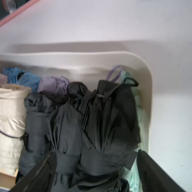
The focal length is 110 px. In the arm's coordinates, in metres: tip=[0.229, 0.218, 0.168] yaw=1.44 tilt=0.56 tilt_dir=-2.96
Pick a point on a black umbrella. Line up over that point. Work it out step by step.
Black umbrella: at (107, 116)
Going straight down, the gripper lands at: (102, 139)
Gap right in the image ≈ 0.007 m
Gap up in the image ≈ 0.027 m
Image right, in the arm's axes = (cos(yaw), sin(yaw)) = (cos(1.44), sin(1.44)) = (0.130, 0.991)
Image up, in the arm's axes = (-sin(yaw), cos(yaw)) = (-0.991, 0.130)
Move = gap right × image right + gap up × image up = 0.007 × (0.130, 0.991) + 0.027 × (-0.991, 0.130) = (-0.026, 0.010) m
Target = tip + move = (0.229, 0.218) + (-0.026, 0.010) = (0.203, 0.228) m
Distance to move = √((-0.026)² + 0.010²) = 0.028 m
Lined up before the move (within 0.02 m)? 0.028 ≥ 0.02, so no
